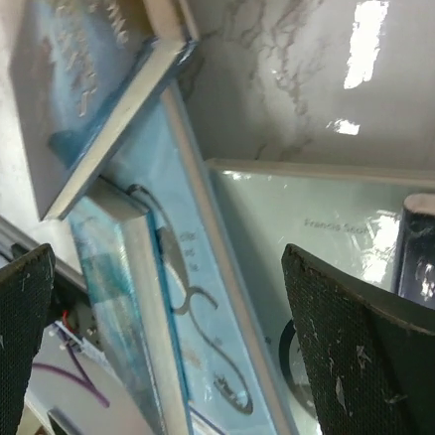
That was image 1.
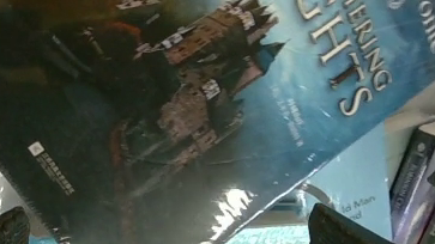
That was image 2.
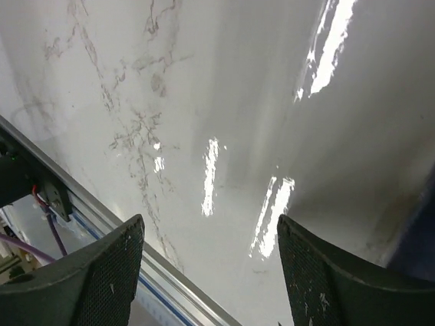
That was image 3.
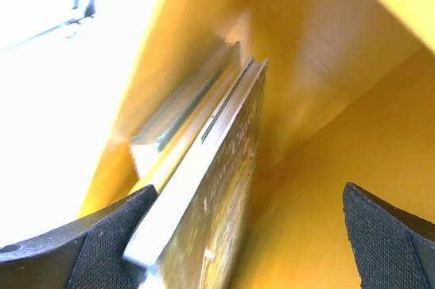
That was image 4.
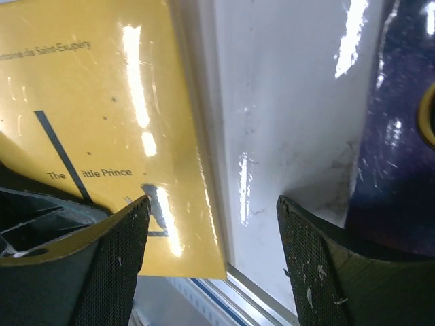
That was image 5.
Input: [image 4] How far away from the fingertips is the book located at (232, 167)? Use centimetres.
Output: 2.7
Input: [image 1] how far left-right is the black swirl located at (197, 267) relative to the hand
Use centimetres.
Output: right 1.6
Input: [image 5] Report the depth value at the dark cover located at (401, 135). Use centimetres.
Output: 7.5
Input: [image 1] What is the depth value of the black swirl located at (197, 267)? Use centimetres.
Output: 20.4
